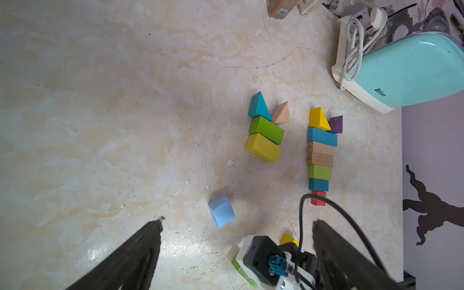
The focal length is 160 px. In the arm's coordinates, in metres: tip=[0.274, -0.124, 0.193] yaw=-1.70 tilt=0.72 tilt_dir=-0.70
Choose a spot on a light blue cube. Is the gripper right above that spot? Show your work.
Light blue cube: at (221, 209)
Spot straight below the gripper: (184, 186)
Error right in the picture ≈ 0.053 m
Error up in the picture ≈ -0.033 m
Picture right, in the arm's axes = (cos(yaw), sin(yaw)) = (cos(-1.70), sin(-1.70)) = (-0.129, -0.992)
Picture up, in the arm's axes = (-sin(yaw), cos(yaw)) = (0.992, -0.129)
Move = error right × picture right + error up × picture up = 0.053 × (-0.129, -0.992) + (-0.033) × (0.992, -0.129) = (-0.040, -0.048) m
Goal = tip + move = (0.274, -0.124) + (-0.040, -0.048) = (0.234, -0.172) m
Length of the move = √((-0.040)² + (-0.048)²) = 0.062 m
Lined up (within 0.02 m)? 0.062 ≥ 0.02, so no
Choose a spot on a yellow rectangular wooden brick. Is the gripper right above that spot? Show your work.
Yellow rectangular wooden brick: at (258, 145)
Spot straight below the gripper: (184, 186)
Error right in the picture ≈ 0.123 m
Error up in the picture ≈ 0.062 m
Picture right, in the arm's axes = (cos(yaw), sin(yaw)) = (cos(-1.70), sin(-1.70)) = (-0.129, -0.992)
Picture up, in the arm's axes = (-sin(yaw), cos(yaw)) = (0.992, -0.129)
Move = error right × picture right + error up × picture up = 0.123 × (-0.129, -0.992) + 0.062 × (0.992, -0.129) = (0.046, -0.130) m
Goal = tip + move = (0.274, -0.124) + (0.046, -0.130) = (0.320, -0.254) m
Length of the move = √(0.046² + (-0.130)²) = 0.138 m
Lined up (within 0.02 m)? 0.138 ≥ 0.02, so no
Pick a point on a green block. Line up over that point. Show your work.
Green block: at (263, 127)
Spot straight below the gripper: (184, 186)
Error right in the picture ≈ 0.132 m
Error up in the picture ≈ 0.094 m
Picture right, in the arm's axes = (cos(yaw), sin(yaw)) = (cos(-1.70), sin(-1.70)) = (-0.129, -0.992)
Picture up, in the arm's axes = (-sin(yaw), cos(yaw)) = (0.992, -0.129)
Move = error right × picture right + error up × picture up = 0.132 × (-0.129, -0.992) + 0.094 × (0.992, -0.129) = (0.076, -0.143) m
Goal = tip + move = (0.274, -0.124) + (0.076, -0.143) = (0.350, -0.267) m
Length of the move = √(0.076² + (-0.143)²) = 0.162 m
Lined up to begin with (within 0.02 m)? 0.162 ≥ 0.02, so no
